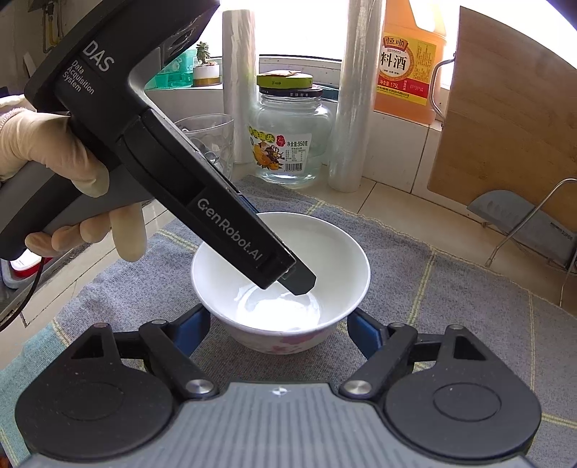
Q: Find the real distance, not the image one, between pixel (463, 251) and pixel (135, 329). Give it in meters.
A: Roughly 0.357 m in a straight line.
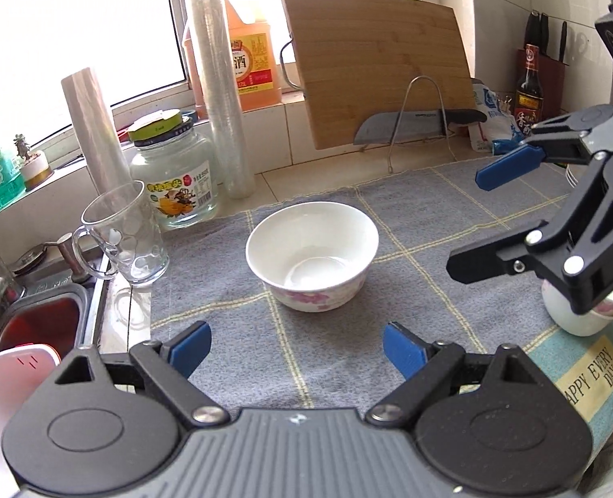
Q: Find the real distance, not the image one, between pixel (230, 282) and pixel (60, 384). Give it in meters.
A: Roughly 0.244 m in a straight line.
